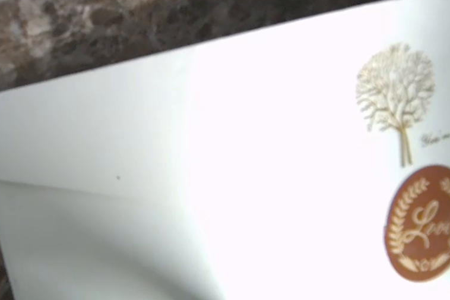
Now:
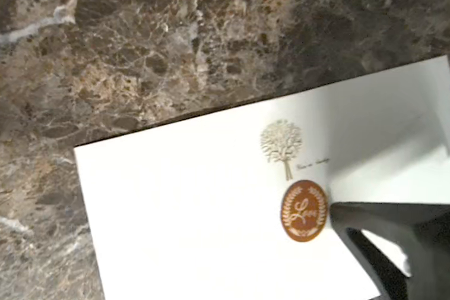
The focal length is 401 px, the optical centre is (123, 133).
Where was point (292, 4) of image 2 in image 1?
out of view
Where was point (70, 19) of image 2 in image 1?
out of view
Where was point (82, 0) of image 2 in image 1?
out of view
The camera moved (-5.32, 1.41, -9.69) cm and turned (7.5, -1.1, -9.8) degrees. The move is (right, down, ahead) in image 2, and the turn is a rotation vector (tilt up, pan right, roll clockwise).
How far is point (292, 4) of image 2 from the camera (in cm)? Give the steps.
In image 1: out of view, so can't triangulate
Depth by eye: about 20.5 cm
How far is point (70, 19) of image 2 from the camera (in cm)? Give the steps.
In image 1: out of view, so can't triangulate
Depth by eye: about 17.5 cm
